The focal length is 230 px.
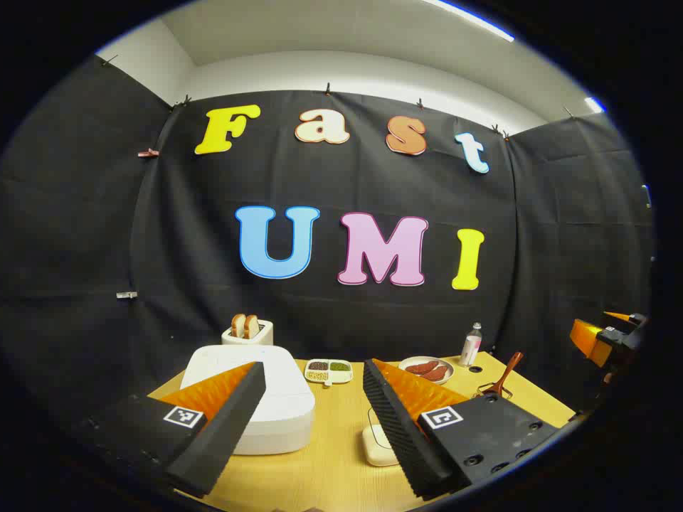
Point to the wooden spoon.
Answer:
(509, 369)

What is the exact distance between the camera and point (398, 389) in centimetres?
10.1

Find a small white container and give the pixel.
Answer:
[378, 446]

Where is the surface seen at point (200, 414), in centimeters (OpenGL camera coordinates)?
(-5.3, -7.3, -5.6)

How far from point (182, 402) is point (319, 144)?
99.4 centimetres

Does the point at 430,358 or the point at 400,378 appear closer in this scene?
the point at 400,378

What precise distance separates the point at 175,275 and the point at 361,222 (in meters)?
0.80

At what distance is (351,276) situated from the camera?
2.744 ft

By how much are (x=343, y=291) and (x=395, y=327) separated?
25.6 centimetres

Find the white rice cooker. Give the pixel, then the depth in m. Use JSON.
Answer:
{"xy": [274, 398], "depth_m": 0.271}

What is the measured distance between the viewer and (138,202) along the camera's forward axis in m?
0.67

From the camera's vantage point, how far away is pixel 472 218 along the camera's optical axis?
843 mm

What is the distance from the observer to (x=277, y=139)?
0.83 metres

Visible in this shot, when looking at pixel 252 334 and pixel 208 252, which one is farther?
pixel 208 252

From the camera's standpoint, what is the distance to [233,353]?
452 mm

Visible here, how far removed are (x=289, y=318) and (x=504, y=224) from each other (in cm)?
105.1

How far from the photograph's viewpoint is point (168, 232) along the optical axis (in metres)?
0.75

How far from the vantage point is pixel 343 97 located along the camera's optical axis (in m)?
0.85

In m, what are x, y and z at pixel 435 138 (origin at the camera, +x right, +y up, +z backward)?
(0.462, 0.621, -0.868)

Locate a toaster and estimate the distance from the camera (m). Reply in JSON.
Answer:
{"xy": [257, 338], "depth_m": 0.633}

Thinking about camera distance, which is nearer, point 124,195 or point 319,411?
point 319,411

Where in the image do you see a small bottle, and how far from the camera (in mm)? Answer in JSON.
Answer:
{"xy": [471, 344], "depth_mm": 651}

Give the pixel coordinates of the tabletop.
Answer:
(331,462)
